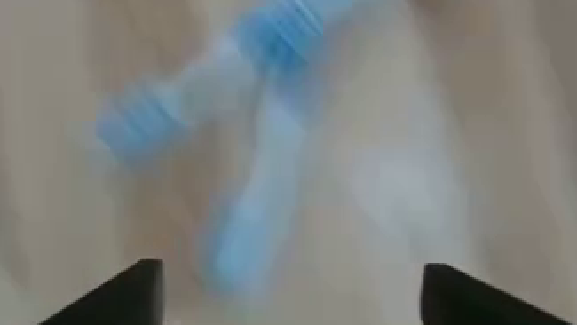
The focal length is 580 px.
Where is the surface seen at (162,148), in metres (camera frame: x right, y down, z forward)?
(-0.052, -0.006, 0.235)

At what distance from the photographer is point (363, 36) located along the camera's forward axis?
0.808ft

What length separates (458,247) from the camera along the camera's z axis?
0.234 m

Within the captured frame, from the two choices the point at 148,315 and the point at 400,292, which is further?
the point at 400,292

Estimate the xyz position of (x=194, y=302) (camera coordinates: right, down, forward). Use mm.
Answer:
(-38, 56, 225)

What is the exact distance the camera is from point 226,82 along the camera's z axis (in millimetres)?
240

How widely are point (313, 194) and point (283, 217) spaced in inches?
0.60

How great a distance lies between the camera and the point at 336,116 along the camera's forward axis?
0.788 feet

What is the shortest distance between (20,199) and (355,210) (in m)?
0.137

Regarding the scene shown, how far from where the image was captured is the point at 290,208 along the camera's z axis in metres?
0.233

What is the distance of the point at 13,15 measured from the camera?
9.48 inches

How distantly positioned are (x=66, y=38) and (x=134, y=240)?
0.298 feet

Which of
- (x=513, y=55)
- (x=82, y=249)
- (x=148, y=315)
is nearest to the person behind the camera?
(x=148, y=315)

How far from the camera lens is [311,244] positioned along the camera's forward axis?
9.11 inches

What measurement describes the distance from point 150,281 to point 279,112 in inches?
6.03

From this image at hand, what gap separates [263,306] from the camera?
22.6 centimetres

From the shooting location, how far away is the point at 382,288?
0.754ft

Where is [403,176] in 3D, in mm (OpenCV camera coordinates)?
(46, 6, 237)

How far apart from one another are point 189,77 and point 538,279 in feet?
0.530

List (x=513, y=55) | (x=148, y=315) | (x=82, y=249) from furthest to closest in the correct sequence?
1. (x=513, y=55)
2. (x=82, y=249)
3. (x=148, y=315)

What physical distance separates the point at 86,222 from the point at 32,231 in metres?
0.022

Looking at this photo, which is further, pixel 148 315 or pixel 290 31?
pixel 290 31

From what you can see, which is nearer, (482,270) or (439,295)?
(439,295)
